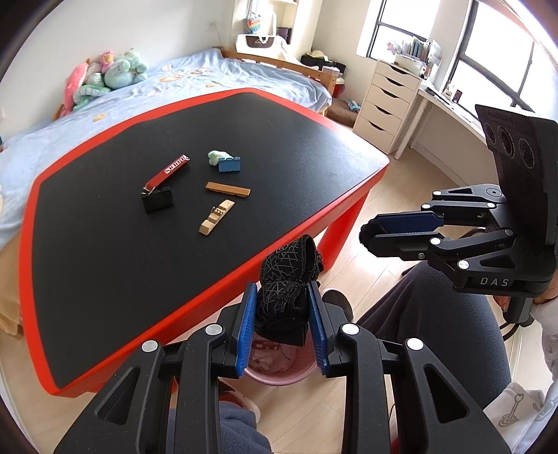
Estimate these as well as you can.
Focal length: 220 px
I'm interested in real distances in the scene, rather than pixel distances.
(1) Length of the straight line joining point (x=158, y=254) and point (x=339, y=224)? Tell me briefly.
Solution: Around 47.8 centimeters, point to point.
(2) How far is point (x=203, y=253) from where the picture was taken? Answer in a sentence.
Solution: That's 21.7 centimeters.
(3) Any idea how far point (x=375, y=270) is from point (x=440, y=260)? Tell me briefly.
Solution: Somewhere around 75.6 centimeters.
(4) What is the depth value of point (x=158, y=254)? Tell me briefly.
Solution: Estimated at 20.7 centimeters.
